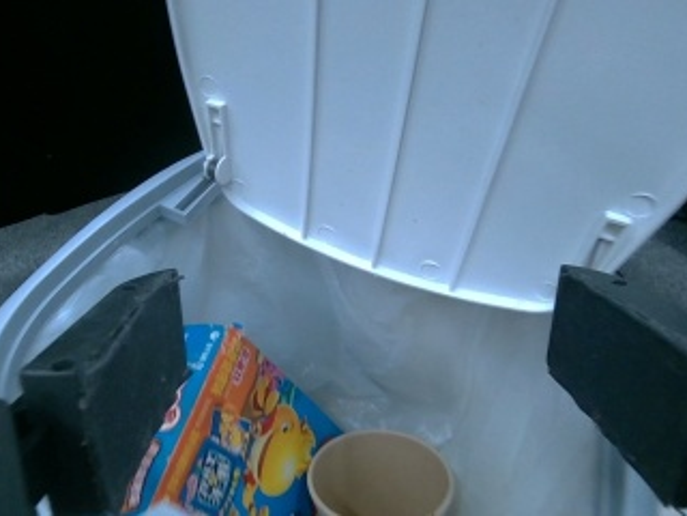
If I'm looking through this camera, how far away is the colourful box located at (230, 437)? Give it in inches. The camera is 7.9 inches from the colourful box located at (230, 437).
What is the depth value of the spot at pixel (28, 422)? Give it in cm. Close to 5.7 centimetres.
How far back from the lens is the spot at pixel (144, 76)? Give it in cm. Looks like 116.0 centimetres.
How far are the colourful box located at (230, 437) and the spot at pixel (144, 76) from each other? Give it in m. Roughly 1.190 metres.
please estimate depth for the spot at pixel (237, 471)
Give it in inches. 7.9 inches, roughly.
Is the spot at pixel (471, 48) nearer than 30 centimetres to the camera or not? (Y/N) Y.
